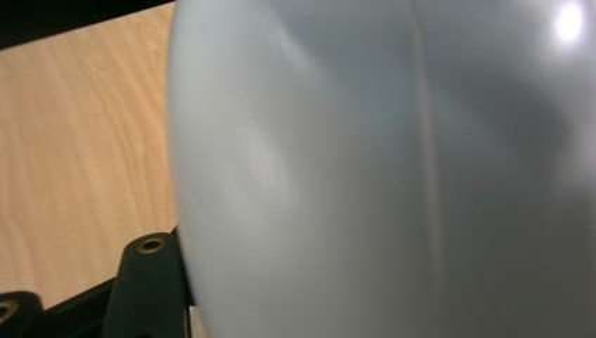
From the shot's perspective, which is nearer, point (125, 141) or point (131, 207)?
point (131, 207)

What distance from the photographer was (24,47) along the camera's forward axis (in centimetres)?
37.6

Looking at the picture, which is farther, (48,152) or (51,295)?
(48,152)

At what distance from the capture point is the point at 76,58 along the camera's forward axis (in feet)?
1.19

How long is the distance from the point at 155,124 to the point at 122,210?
0.312 ft

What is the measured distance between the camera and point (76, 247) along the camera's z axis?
0.23 m

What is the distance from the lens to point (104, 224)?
238mm

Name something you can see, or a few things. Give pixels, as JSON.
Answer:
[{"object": "bottle wall", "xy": [392, 169]}]

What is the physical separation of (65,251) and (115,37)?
0.29 m

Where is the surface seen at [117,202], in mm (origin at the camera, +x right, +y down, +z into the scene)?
(-148, 27, 250)

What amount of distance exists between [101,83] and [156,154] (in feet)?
0.43

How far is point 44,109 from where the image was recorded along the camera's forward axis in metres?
0.31

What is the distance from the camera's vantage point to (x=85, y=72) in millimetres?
348

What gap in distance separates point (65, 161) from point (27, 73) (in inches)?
6.25

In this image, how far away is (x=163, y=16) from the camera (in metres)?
0.42

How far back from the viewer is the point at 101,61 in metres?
0.36

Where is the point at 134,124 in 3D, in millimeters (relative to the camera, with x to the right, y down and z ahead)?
(-161, -43, 301)
